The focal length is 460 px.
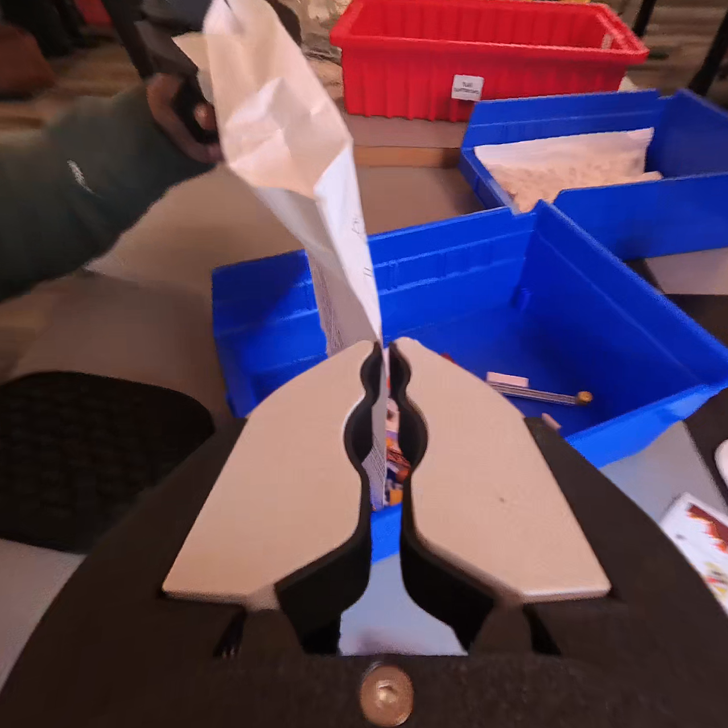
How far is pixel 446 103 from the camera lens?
67.0cm

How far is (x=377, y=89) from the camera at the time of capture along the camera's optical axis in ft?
2.201

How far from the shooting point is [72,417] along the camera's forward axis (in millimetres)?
346

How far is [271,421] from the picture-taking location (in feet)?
0.314

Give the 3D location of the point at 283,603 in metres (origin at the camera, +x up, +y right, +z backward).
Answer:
(-0.034, -0.011, -0.065)

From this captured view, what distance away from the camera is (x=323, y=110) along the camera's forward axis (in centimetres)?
14.0

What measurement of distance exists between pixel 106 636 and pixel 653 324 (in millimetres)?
350

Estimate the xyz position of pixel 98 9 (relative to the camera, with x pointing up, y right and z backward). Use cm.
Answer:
(269.6, -201.0, -369.6)

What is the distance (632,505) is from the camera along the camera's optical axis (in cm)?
7.3

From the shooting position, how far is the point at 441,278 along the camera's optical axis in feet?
1.318

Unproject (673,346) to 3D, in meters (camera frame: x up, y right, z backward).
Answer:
(0.011, 0.211, -0.299)

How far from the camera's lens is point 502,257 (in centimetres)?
41.3

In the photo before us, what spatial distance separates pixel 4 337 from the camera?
1.540 metres

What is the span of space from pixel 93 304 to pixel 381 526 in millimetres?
386

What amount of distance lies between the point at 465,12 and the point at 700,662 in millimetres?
969
